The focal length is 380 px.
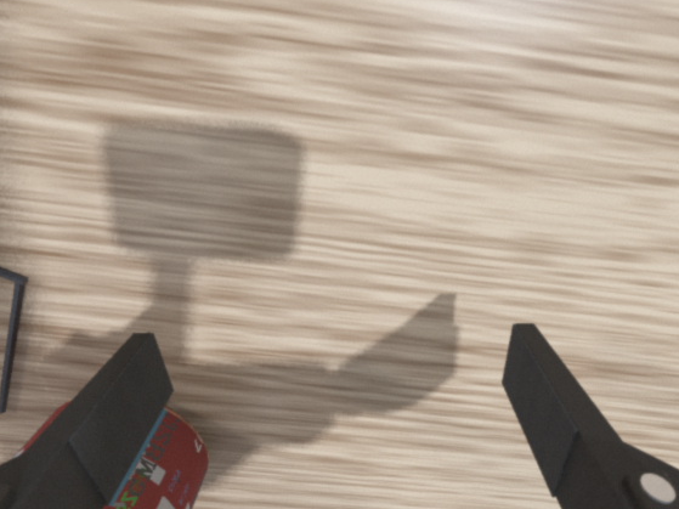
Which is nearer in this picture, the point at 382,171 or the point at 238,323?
the point at 382,171

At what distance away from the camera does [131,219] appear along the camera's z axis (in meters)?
0.135

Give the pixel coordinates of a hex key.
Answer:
[12, 323]

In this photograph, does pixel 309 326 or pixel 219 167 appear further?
pixel 309 326

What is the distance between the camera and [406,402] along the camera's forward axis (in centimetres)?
16.7

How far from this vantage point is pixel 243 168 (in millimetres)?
124

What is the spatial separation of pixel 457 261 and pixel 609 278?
0.057 m

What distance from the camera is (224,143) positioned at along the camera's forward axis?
0.398ft

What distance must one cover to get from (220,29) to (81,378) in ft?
0.503

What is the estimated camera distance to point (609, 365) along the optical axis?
15.2cm

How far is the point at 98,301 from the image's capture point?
0.495 ft

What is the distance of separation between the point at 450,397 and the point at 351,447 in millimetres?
55

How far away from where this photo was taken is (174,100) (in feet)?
0.382

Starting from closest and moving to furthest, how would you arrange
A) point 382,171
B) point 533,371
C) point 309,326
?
point 533,371
point 382,171
point 309,326

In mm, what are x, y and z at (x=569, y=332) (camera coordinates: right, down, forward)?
(92, 31, 145)

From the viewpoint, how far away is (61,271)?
146 mm

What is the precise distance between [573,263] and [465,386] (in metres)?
0.069

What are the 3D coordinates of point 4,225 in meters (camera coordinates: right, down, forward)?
(-0.117, -0.010, 0.138)
